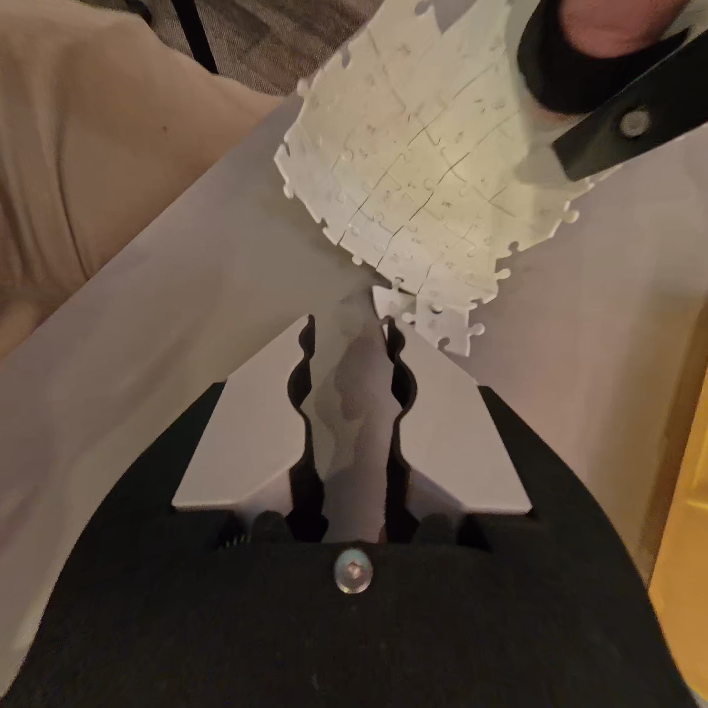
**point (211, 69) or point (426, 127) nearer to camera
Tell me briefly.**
Point (426, 127), it seems.

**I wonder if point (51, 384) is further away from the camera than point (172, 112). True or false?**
False

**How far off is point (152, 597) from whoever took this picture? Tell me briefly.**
It's about 1.8 inches away.

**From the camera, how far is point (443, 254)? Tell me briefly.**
It's 7.0 inches away.

